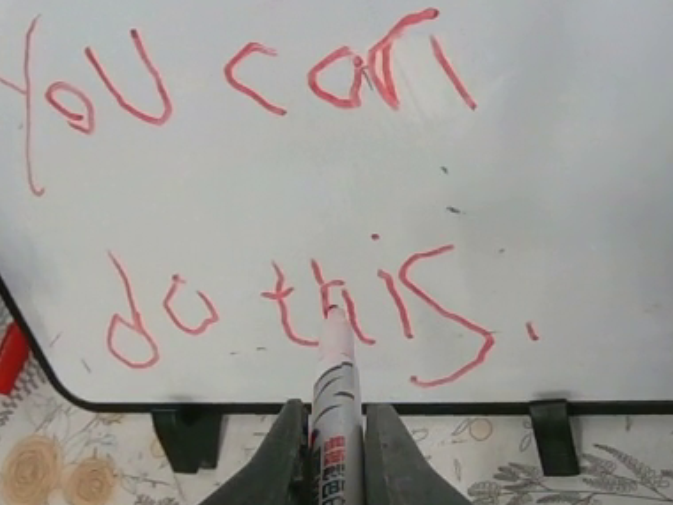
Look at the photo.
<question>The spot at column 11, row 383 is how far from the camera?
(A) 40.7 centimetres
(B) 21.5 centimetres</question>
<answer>(A) 40.7 centimetres</answer>
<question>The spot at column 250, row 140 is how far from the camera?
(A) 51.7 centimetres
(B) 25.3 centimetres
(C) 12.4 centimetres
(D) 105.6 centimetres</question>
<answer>(B) 25.3 centimetres</answer>
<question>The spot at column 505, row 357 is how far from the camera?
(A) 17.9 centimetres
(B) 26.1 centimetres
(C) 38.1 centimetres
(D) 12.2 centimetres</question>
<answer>(B) 26.1 centimetres</answer>
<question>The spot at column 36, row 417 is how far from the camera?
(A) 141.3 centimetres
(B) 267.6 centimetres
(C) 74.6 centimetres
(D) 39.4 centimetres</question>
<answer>(D) 39.4 centimetres</answer>
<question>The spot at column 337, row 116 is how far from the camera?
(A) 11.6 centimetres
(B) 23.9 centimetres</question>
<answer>(B) 23.9 centimetres</answer>
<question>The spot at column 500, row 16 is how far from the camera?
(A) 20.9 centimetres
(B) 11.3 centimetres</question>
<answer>(A) 20.9 centimetres</answer>
